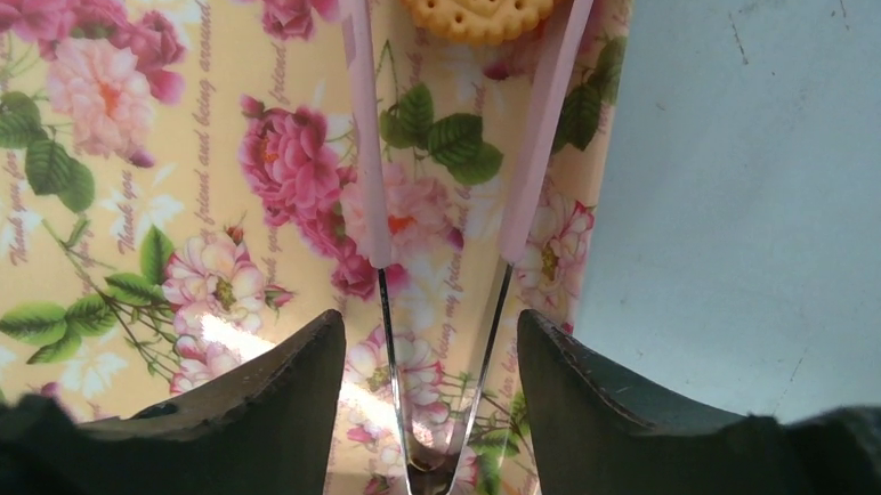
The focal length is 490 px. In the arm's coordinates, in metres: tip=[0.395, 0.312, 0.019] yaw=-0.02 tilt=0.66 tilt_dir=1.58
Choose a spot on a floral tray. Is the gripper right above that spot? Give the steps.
Floral tray: at (155, 232)
Going straight down, the gripper lands at: (429, 313)
Offset right in the picture: about -0.084 m
Offset up in the picture: about 0.026 m
Picture right, in the arm's axes = (cos(yaw), sin(yaw)) = (cos(-0.02), sin(-0.02)) = (1.000, -0.020)
Picture up, in the arm's axes = (-sin(yaw), cos(yaw)) = (0.020, 1.000)
Move = offset right * picture right + offset up * picture up = -0.084 * (1.000, -0.020) + 0.026 * (0.020, 1.000) = (-0.083, 0.028) m
New position = tip + move = (0.395, 0.312) + (-0.083, 0.028) = (0.312, 0.340) m
Distance to move = sqrt((-0.083)^2 + 0.028^2) = 0.088 m
Lined up (within 0.02 m)? 0.088 >= 0.02, so no
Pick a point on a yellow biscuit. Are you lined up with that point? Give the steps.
Yellow biscuit: at (471, 15)
Going straight down, the gripper lands at: (429, 313)
Offset right in the picture: about 0.012 m
Offset up in the picture: about 0.082 m
Picture right, in the arm's axes = (cos(yaw), sin(yaw)) = (cos(-0.02), sin(-0.02)) = (1.000, -0.020)
Picture up, in the arm's axes = (-sin(yaw), cos(yaw)) = (0.020, 1.000)
Move = offset right * picture right + offset up * picture up = 0.012 * (1.000, -0.020) + 0.082 * (0.020, 1.000) = (0.014, 0.082) m
New position = tip + move = (0.395, 0.312) + (0.014, 0.082) = (0.409, 0.394) m
Distance to move = sqrt(0.014^2 + 0.082^2) = 0.083 m
Lined up (within 0.02 m)? 0.083 >= 0.02, so no
